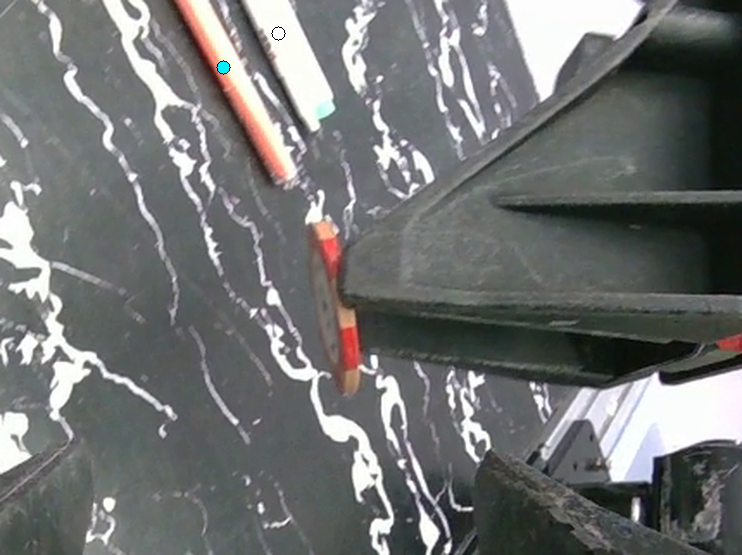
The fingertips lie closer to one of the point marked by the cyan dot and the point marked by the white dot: the point marked by the cyan dot.
